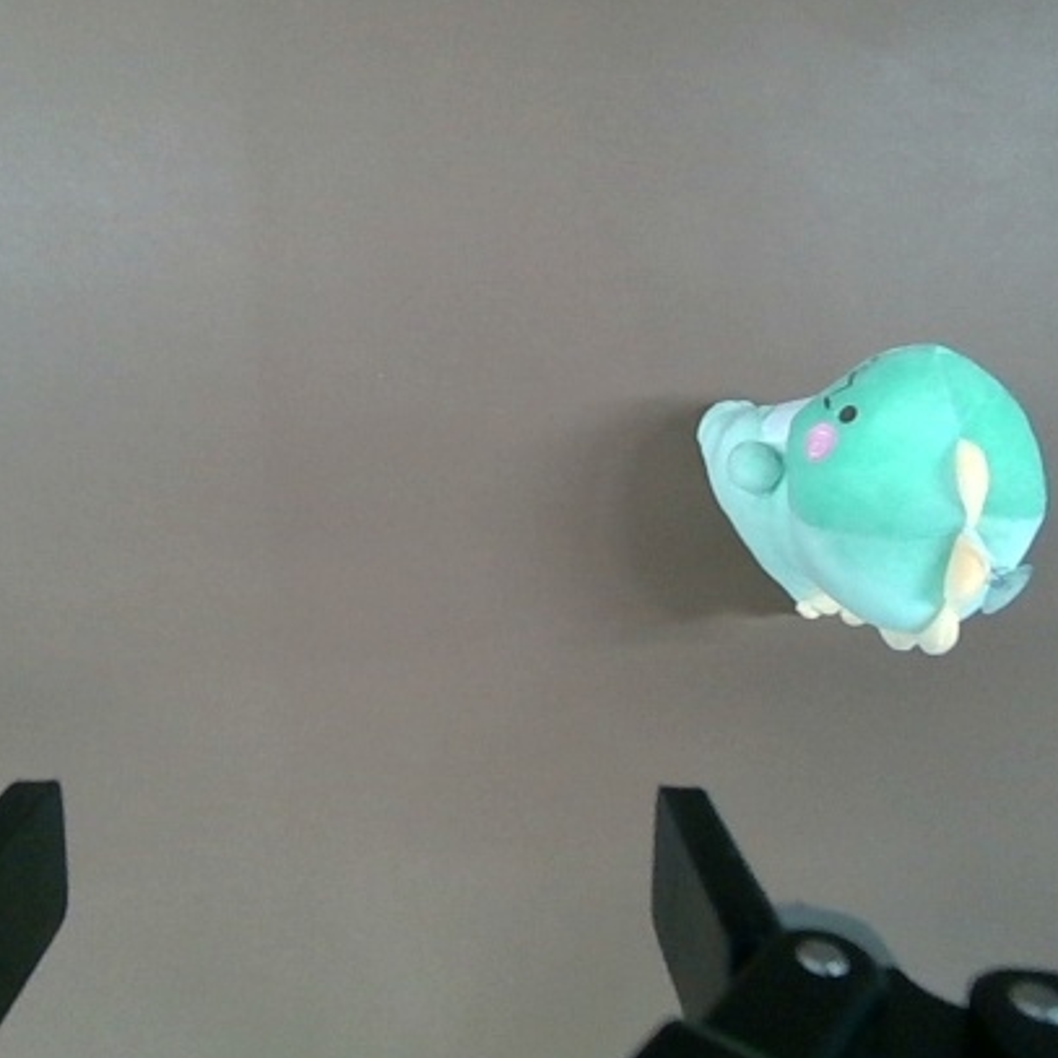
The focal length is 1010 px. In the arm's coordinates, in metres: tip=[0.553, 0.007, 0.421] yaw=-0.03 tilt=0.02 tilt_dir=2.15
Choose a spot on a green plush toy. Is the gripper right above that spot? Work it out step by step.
Green plush toy: at (887, 495)
Where the gripper would land: (416, 474)
Offset right in the image ~ 0.198 m
Offset up in the image ~ 0.011 m (as if seen from straight overhead; perspective puts the point's pixel below the landing spot)
Image right, in the arm's axes = (cos(yaw), sin(yaw)) = (cos(-0.03), sin(-0.03)) = (1.000, -0.030)
Image up, in the arm's axes = (-sin(yaw), cos(yaw)) = (0.030, 1.000)
Move = offset right * image right + offset up * image up = 0.198 * (1.000, -0.030) + 0.011 * (0.030, 1.000) = (0.198, 0.005) m
Target = tip + move = (0.553, 0.007) + (0.198, 0.005) = (0.751, 0.012) m
Length of the move = sqrt(0.198**2 + 0.005**2) = 0.198 m
Lined up (within 0.02 m)? 0.198 >= 0.02, so no
